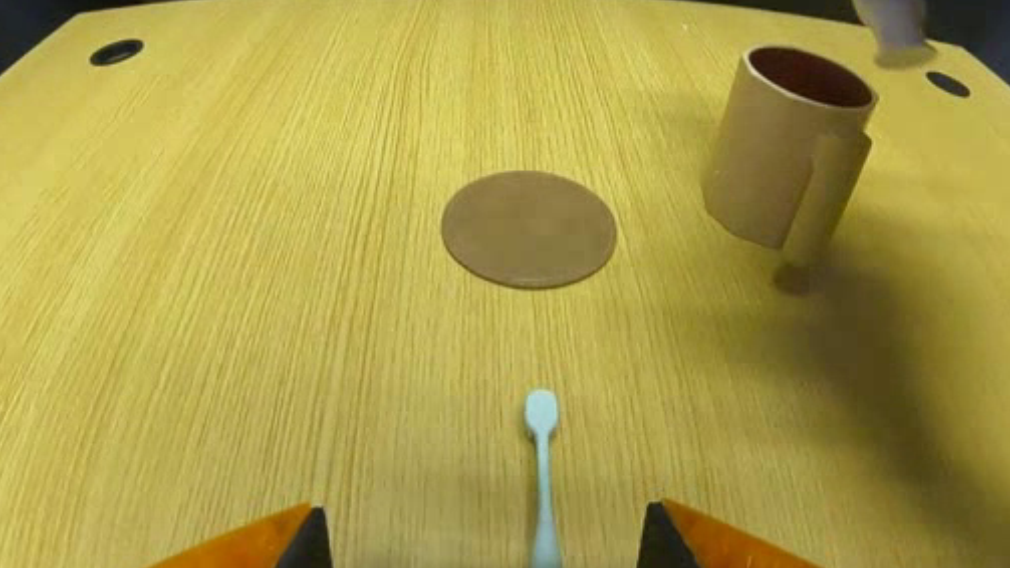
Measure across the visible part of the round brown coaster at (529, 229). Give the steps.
Actual size ~ 9.1 cm
Opposite edges: (440, 230), (617, 230)
Size in the image = 617 - 440 = 177 px
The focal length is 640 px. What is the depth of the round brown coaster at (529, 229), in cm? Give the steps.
Depth = focal length * actual size / size in the image = 640 * 9.1 / 177 = 32.9 cm
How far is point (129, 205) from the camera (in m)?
0.33
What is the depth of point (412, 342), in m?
0.27
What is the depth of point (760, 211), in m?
0.32
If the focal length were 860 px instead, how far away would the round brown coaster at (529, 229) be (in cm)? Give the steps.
Depth = focal length * actual size / size in the image = 860 * 9.1 / 177 = 44.2 cm
